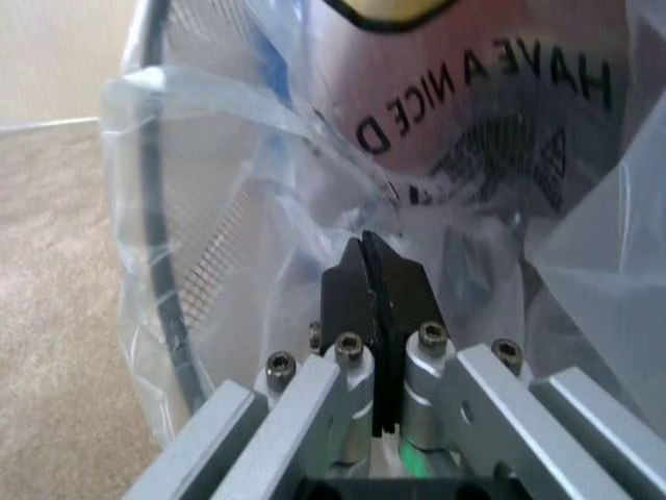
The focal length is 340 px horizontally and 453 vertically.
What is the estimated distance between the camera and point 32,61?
1.622m

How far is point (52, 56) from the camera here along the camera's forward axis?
1.648 m

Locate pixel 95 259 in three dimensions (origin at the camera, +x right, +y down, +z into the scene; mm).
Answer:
(-555, 15, 798)

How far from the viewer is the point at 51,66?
1.658m

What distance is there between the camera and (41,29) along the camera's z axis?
1.594 m

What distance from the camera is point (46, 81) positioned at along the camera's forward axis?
5.388 feet

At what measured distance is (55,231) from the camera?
2.934 feet

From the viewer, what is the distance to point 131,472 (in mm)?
417

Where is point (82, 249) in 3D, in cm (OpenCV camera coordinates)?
(-61.3, -0.4, 83.5)

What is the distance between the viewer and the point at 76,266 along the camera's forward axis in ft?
2.533

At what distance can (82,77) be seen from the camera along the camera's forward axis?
1732 millimetres

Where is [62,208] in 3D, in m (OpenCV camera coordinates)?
(-0.786, -0.095, 0.991)
